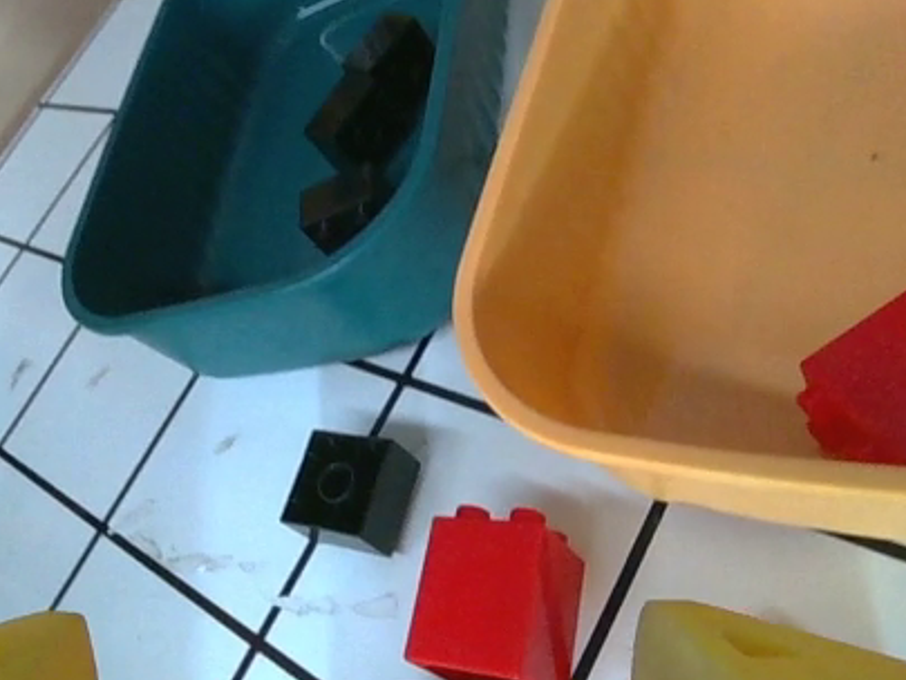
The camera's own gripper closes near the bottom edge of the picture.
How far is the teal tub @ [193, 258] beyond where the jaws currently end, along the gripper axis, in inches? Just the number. 11.7
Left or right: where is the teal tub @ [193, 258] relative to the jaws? left
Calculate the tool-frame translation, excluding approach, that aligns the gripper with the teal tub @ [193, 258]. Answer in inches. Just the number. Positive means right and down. (-2.7, 2.9)
